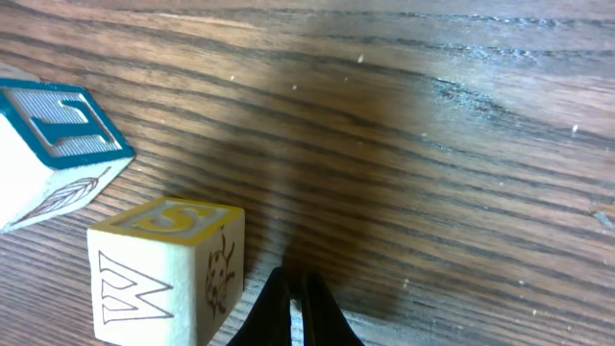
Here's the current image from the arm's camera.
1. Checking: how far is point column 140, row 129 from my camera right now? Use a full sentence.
Looking through the camera, point column 140, row 129 is about 0.101 m away.
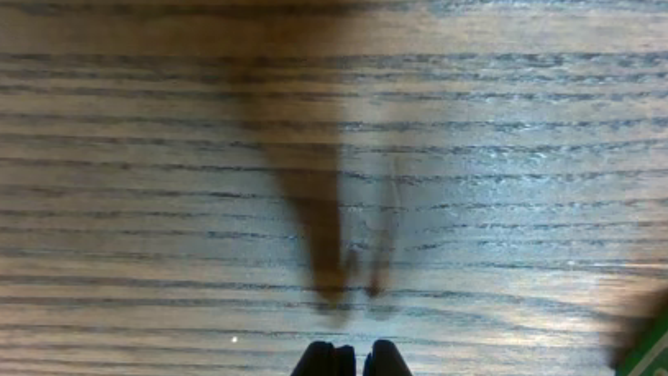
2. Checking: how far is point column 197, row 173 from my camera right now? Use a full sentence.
Looking through the camera, point column 197, row 173 is about 0.080 m away.
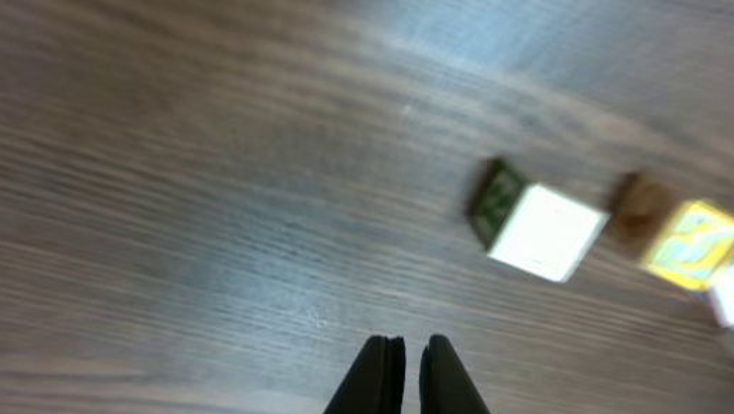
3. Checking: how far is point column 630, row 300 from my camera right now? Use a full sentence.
Looking through the camera, point column 630, row 300 is about 0.203 m away.
